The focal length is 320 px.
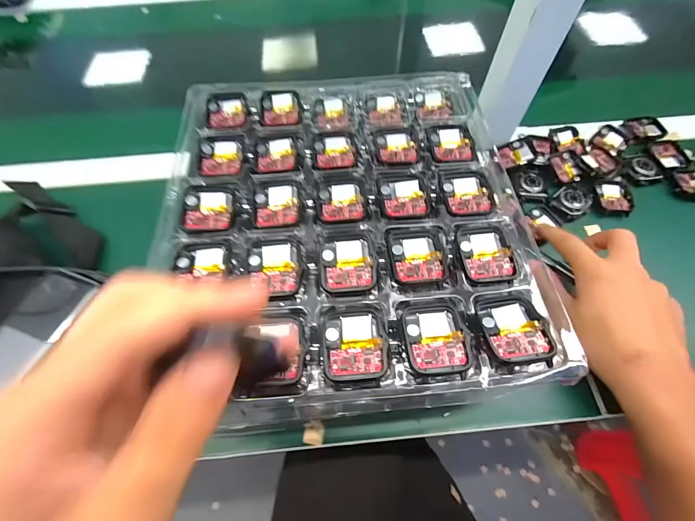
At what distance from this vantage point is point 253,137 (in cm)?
28.3

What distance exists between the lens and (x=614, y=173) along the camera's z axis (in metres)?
0.374

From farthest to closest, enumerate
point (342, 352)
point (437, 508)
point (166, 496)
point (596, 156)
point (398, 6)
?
point (398, 6) → point (596, 156) → point (437, 508) → point (342, 352) → point (166, 496)

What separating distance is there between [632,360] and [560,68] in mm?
1104

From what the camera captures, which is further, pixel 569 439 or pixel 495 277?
pixel 569 439

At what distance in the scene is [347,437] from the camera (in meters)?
0.271

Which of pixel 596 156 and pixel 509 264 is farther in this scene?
pixel 596 156

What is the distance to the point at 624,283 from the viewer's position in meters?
0.253

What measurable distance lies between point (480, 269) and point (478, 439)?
849 mm

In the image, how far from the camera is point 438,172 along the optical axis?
0.859ft

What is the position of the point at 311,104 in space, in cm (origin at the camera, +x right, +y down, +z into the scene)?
(-3.4, -14.9, 31.1)

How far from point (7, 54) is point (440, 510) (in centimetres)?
107.1

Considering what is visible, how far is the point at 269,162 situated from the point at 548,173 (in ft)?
1.029

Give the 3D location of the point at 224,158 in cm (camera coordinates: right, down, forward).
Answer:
(-10.2, -8.5, 27.1)

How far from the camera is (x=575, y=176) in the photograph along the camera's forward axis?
37.3cm

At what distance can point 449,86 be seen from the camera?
0.315 m

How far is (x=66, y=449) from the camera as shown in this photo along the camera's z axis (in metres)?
0.093

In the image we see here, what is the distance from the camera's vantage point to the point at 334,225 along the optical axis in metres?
0.237

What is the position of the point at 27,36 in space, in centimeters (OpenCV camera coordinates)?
(-65.0, -45.5, 66.0)

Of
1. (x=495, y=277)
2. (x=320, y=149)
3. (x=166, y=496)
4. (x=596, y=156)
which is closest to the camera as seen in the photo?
(x=166, y=496)

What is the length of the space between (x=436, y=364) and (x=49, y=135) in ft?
4.566

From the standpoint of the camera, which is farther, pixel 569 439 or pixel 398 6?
pixel 569 439

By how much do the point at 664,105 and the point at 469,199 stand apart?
1.372m
